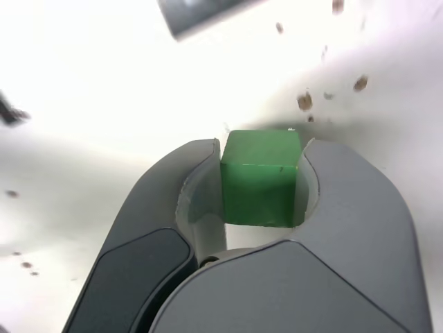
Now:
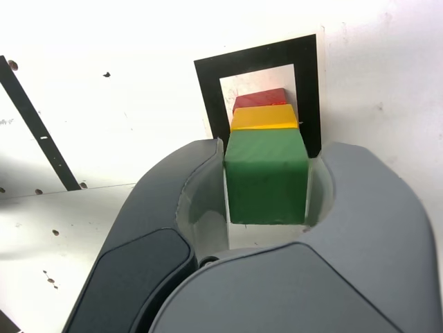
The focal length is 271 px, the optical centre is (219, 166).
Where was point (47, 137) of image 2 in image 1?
out of view
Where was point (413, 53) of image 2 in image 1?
out of view
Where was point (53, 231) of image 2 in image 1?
[11, 193]
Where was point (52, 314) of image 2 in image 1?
[42, 313]
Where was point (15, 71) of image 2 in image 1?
out of view
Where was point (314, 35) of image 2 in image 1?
out of view
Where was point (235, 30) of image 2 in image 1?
out of view
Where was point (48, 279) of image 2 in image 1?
[23, 264]
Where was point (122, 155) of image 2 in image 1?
[55, 55]
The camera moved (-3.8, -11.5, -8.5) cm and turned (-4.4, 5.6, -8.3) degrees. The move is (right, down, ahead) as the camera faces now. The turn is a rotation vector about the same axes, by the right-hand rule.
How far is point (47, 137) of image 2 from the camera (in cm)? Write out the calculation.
Same point in image 1: out of view, so can't triangulate
Depth by eye ≈ 28.3 cm
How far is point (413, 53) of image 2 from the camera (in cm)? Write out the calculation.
Same point in image 1: out of view, so can't triangulate
Depth by eye ≈ 20.1 cm
